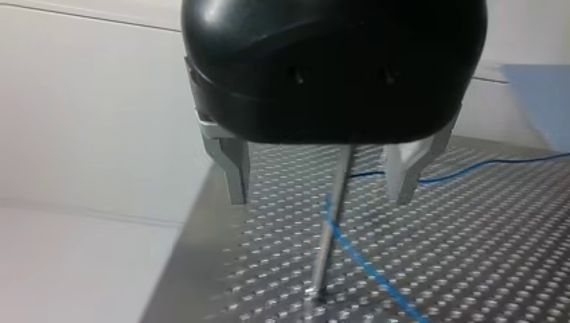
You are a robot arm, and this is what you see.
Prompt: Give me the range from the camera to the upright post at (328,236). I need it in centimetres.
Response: 32

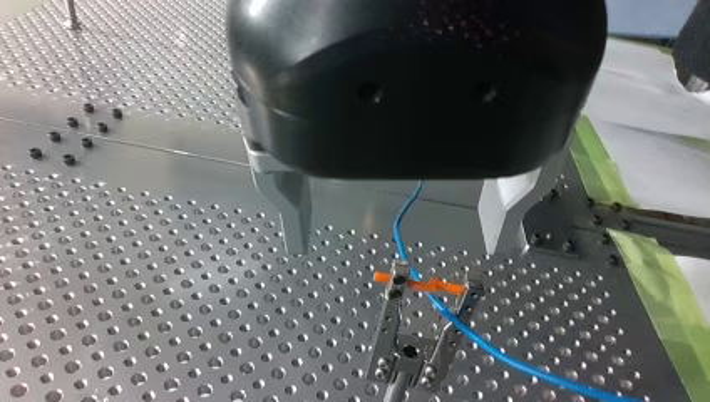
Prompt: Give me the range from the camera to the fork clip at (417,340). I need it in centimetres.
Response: 21

